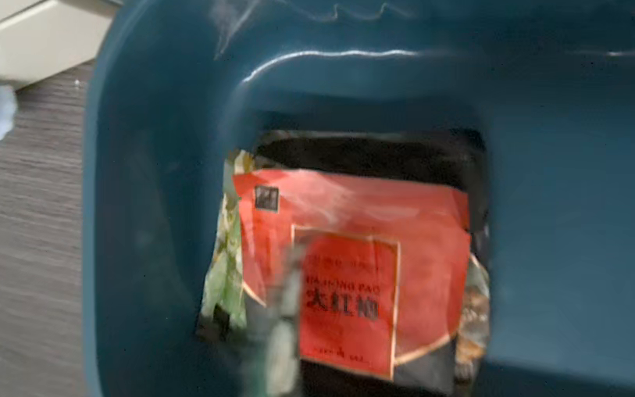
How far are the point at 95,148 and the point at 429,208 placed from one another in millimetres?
101

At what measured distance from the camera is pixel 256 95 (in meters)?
0.203

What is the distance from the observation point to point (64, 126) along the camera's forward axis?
24.7 centimetres

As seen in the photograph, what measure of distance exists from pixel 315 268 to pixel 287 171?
31 millimetres

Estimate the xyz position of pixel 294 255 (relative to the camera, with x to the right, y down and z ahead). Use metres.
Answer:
(-0.008, 0.018, 0.174)

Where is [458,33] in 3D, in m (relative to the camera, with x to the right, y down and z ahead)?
(0.045, -0.049, 0.173)

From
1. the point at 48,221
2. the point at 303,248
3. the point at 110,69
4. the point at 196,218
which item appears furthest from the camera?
the point at 48,221

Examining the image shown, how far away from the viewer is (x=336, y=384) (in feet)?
0.602

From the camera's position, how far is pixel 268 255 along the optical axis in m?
0.181

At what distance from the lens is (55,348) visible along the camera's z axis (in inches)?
10.31

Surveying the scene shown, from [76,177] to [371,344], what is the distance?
0.528 feet

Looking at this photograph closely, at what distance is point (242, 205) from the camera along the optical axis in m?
0.184

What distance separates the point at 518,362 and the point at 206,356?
116 millimetres

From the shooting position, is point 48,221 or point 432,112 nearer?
point 432,112

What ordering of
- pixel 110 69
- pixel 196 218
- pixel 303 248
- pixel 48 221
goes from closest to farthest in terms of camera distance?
pixel 110 69 < pixel 303 248 < pixel 196 218 < pixel 48 221

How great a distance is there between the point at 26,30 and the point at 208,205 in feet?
0.286

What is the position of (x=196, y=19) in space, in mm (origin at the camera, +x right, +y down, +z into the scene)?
(-37, -51, 164)

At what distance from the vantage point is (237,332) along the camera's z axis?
0.196 meters

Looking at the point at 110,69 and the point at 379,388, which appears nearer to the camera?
the point at 110,69

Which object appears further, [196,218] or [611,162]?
[196,218]

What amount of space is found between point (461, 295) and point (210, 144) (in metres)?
0.107

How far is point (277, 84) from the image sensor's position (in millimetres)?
201

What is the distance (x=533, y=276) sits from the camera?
0.583 feet
